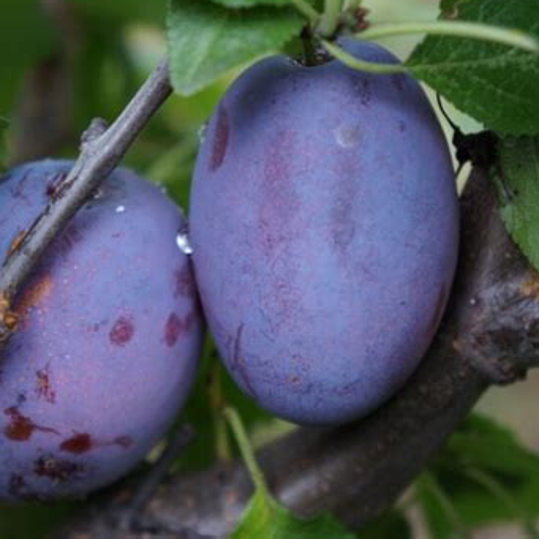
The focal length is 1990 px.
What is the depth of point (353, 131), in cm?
26.1
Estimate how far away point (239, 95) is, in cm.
26.8
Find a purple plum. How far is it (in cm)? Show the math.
Pixel: (323, 234)
Edge pixels: (320, 424), (342, 41)
Size in pixels = sqrt((342 - 320)^2 + (424 - 41)^2) = 384 px
Actual size ≈ 5.1 cm
Depth = focal length * actual size / size in pixels = 1990 * 5.1 / 384 = 26.4 cm
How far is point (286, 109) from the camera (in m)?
0.263
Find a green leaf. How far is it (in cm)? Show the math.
Pixel: (220, 38)
Edge pixels: (169, 51), (299, 19)
Size in pixels = sqrt((299 - 169)^2 + (51 - 19)^2) = 134 px
Actual size ≈ 1.6 cm
Depth = focal length * actual size / size in pixels = 1990 * 1.6 / 134 = 23.8 cm
